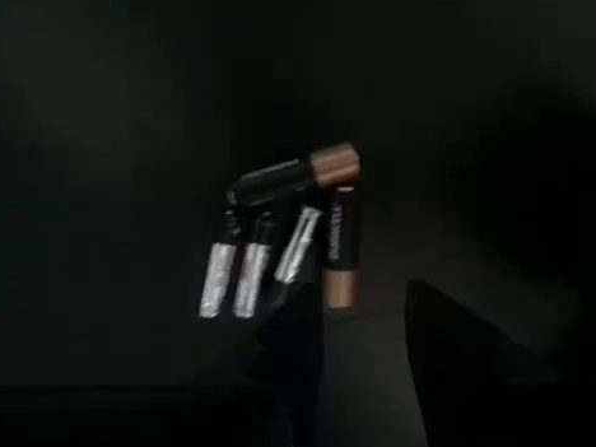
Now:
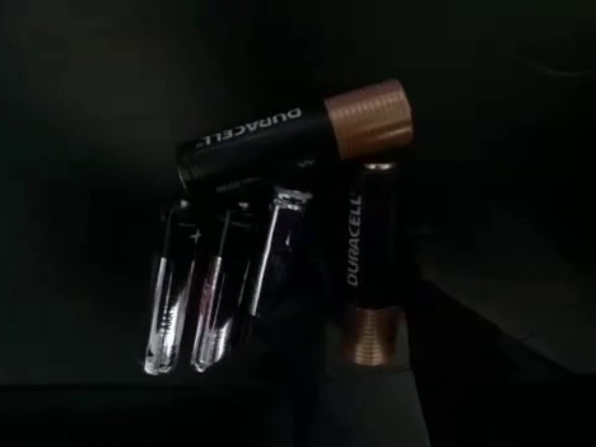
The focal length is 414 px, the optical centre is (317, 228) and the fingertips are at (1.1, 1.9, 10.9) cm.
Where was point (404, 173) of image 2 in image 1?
[355, 191]
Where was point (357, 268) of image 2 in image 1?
[337, 247]
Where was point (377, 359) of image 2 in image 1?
[344, 303]
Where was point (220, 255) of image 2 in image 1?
[254, 242]
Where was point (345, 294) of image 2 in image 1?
[322, 261]
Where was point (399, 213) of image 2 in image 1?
[352, 213]
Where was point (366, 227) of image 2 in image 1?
[342, 223]
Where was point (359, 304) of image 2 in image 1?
[330, 268]
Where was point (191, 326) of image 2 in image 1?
[233, 287]
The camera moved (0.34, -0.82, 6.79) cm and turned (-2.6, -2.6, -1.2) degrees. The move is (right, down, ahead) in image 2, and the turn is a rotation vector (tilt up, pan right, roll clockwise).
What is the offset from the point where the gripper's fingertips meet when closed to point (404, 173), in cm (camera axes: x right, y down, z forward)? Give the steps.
In image 1: (355, 191)
Lens distortion: small
With the camera's turn undone = (355, 191) rotated by (2.6, 2.6, 1.2) degrees = (375, 173)
Parallax in x = 375 − 404 = -29 px
Pixels from centre = 375 − 317 = 58 px
Depth = (focal length × move right − pixels from centre × move ahead) / parallax = (414 × 0.34 − 58 × 6.79) / (-29) = (140.76 − 393.82) / (-29) = -253.06 / (-29) = 8.7 cm
Right of the camera = (x − centre x) × depth / focal length = (404 − 317) × 8.7 / 414 = 1.8 cm
Down from the camera = (y − centre y) × depth / focal length = (173 − 228) × 8.7 / 414 = -1.2 cm
Offset = (right, down, depth) − fingertips = (1.8, -1.2, 8.7) − (1.1, 1.9, 10.9) = (0.7, -3.1, -2.2) cm
Would closing now pinch that exact spot? no
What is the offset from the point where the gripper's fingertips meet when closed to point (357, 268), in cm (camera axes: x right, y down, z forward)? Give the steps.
In image 1: (337, 247)
Lens distortion: small
With the camera's turn undone = (337, 247) rotated by (2.6, 2.6, 1.2) degrees = (356, 229)
Parallax in y = 229 − 268 = -39 px
Pixels from centre = 229 − 228 = 1 px
Depth = (focal length × move down − pixels from centre × move ahead) / parallax = (414 × (-0.82) − 1 × 6.79) / (-39) = (-339.48 − 6.79) / (-39) = -346.27 / (-39) = 8.9 cm
Right of the camera = (x − centre x) × depth / focal length = (357 − 317) × 8.9 / 414 = 0.9 cm
Down from the camera = (y − centre y) × depth / focal length = (268 − 228) × 8.9 / 414 = 0.9 cm
Offset = (right, down, depth) − fingertips = (0.9, 0.9, 8.9) − (1.1, 1.9, 10.9) = (-0.2, -1.0, -2.0) cm
Would closing now pinch that exact spot? maybe
